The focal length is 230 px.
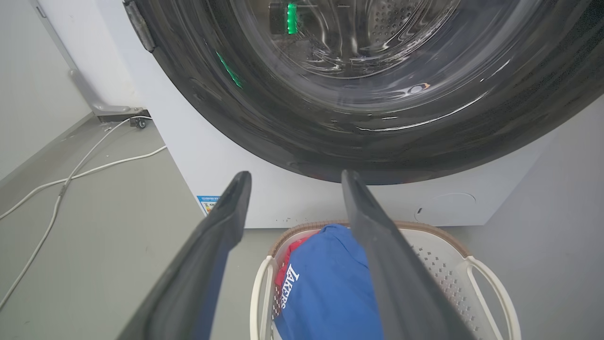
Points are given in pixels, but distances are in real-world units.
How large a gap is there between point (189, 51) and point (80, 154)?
97.3cm

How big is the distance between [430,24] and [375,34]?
67 mm

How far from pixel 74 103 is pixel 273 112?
1.070 m

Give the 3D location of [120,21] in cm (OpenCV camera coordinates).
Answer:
(-20.2, -15.9, 25.1)

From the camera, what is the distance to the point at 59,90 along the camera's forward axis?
0.830 m

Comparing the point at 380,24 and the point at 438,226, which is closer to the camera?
the point at 380,24

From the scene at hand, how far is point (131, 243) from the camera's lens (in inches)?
22.14

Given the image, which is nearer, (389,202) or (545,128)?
(545,128)

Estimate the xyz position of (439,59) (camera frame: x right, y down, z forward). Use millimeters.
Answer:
(181, -134, 295)

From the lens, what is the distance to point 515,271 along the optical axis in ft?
1.447

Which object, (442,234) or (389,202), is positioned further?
(389,202)

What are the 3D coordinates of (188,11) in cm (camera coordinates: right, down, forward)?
(-11.3, -15.4, 23.0)

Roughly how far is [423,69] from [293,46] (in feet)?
0.571

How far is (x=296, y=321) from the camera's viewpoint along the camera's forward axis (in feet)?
1.026

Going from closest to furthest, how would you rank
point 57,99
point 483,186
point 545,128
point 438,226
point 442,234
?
1. point 545,128
2. point 442,234
3. point 483,186
4. point 438,226
5. point 57,99

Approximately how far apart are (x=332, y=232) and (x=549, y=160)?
76.8cm

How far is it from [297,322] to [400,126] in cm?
29.7

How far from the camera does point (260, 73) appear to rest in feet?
0.928

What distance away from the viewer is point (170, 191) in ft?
2.256

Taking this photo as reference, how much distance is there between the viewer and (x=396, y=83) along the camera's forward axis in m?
0.314

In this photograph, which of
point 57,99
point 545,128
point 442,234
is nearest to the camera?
point 545,128

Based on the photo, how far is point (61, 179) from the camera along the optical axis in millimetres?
768

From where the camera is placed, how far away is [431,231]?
1.181ft
